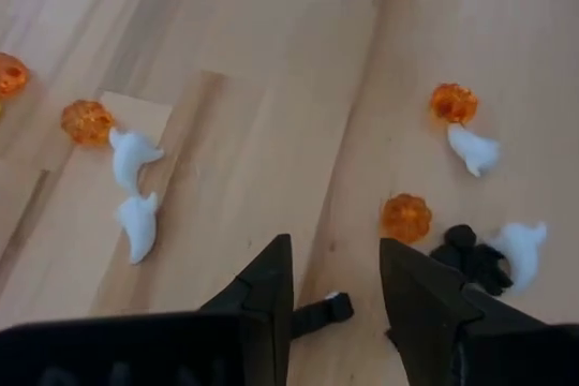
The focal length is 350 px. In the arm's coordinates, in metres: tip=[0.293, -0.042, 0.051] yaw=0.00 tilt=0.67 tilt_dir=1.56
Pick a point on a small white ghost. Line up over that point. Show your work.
Small white ghost: at (476, 149)
Where the gripper would land: (344, 274)
Gap right in the image ≈ 0.064 m
Gap up in the image ≈ 0.056 m
Image right, in the arm's axes = (cos(yaw), sin(yaw)) = (cos(0.00), sin(0.00)) = (1.000, 0.000)
Image up, in the arm's axes = (-sin(yaw), cos(yaw)) = (0.000, 1.000)
Move = gap right * image right + gap up * image up = 0.064 * (1.000, 0.000) + 0.056 * (0.000, 1.000) = (0.064, 0.056) m
Goal = tip + move = (0.293, -0.042) + (0.064, 0.056) = (0.357, 0.014) m
Distance to move = sqrt(0.064^2 + 0.056^2) = 0.085 m
Lined up before the move (within 0.02 m)? 0.085 >= 0.02, so no
